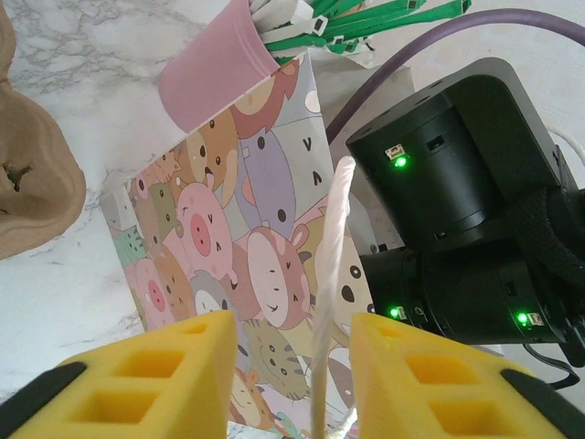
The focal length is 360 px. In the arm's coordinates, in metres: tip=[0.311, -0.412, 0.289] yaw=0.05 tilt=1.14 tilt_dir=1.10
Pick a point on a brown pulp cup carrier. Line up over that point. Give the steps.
Brown pulp cup carrier: pixel (41, 177)
Going straight down, the gripper lands at: (31, 347)
Error right in the image ≈ -0.035 m, ignoring height (the point only appears right of the landing spot because of the viewpoint)
Error up in the image ≈ 0.110 m
Image right, in the arm's axes = (cos(yaw), sin(yaw)) = (cos(0.05), sin(0.05)) = (0.999, 0.050)
Image up, in the arm's axes = (-sin(yaw), cos(yaw)) = (-0.050, 0.999)
Move = error right × image right + error up × image up = -0.035 × (0.999, 0.050) + 0.110 × (-0.050, 0.999) = (-0.040, 0.108) m
New position = tip + move = (0.311, -0.412) + (-0.040, 0.108) = (0.271, -0.304) m
Distance to move = √((-0.040)² + 0.108²) = 0.115 m
Lined up before the move (within 0.02 m)? 0.115 ≥ 0.02, so no
